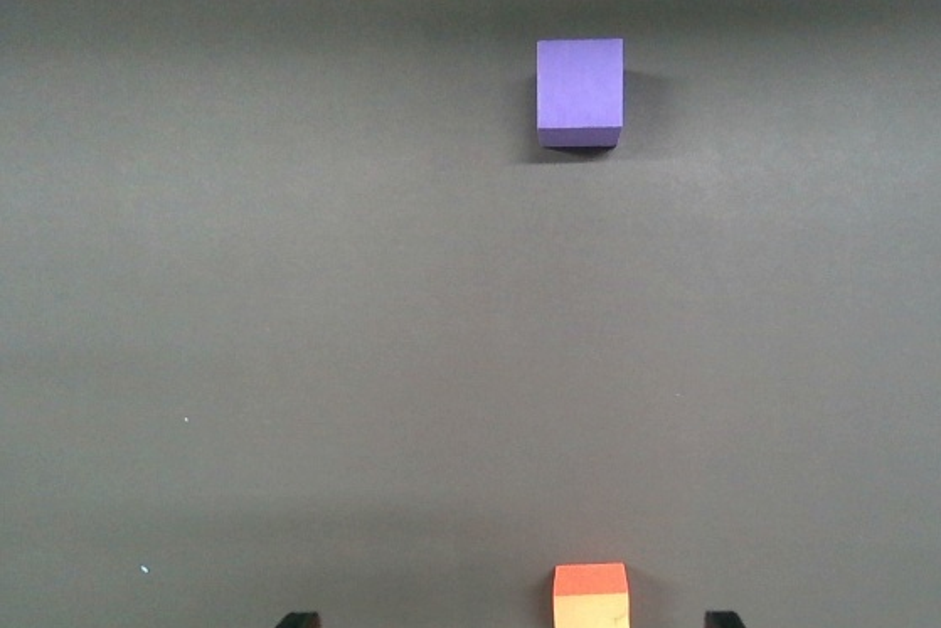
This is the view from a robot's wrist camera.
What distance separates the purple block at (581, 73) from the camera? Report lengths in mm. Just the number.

465

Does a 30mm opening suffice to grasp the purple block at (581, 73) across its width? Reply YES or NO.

NO

